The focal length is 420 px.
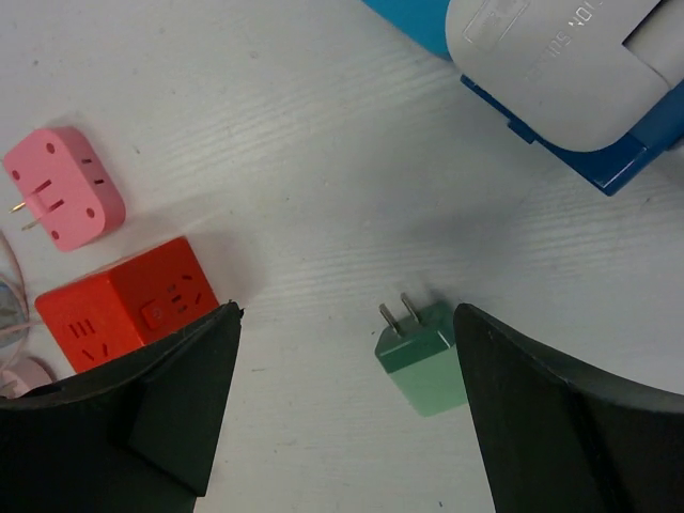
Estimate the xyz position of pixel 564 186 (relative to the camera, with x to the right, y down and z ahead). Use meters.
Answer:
(0.091, -0.033, 0.177)

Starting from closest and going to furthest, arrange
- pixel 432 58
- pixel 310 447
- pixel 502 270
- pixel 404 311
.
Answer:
pixel 432 58
pixel 502 270
pixel 404 311
pixel 310 447

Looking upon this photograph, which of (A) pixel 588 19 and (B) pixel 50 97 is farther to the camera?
(B) pixel 50 97

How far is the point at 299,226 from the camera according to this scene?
0.220 meters

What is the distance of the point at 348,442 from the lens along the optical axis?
0.264 metres

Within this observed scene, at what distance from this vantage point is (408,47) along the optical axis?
0.575 feet

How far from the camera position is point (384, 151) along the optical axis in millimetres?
194

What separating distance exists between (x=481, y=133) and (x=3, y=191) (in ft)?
0.977

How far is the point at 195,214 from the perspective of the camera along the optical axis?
0.236 m

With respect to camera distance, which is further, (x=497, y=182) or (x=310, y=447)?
(x=310, y=447)

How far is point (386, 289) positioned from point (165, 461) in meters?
0.144

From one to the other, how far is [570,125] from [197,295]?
20.5cm

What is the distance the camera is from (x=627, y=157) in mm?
110

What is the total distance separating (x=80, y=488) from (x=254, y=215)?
17.1 centimetres

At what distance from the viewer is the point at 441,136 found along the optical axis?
0.184 m

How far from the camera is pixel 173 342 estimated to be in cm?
10.5

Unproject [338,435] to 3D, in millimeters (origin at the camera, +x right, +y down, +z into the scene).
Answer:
(-8, 109, 265)

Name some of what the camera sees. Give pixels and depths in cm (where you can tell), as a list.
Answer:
- pink adapter (64, 187): 23.5 cm
- blue socket block (631, 144): 10.9 cm
- loose green plug (428, 358): 19.6 cm
- red cube socket (118, 299): 19.5 cm
- grey-white plug (556, 53)
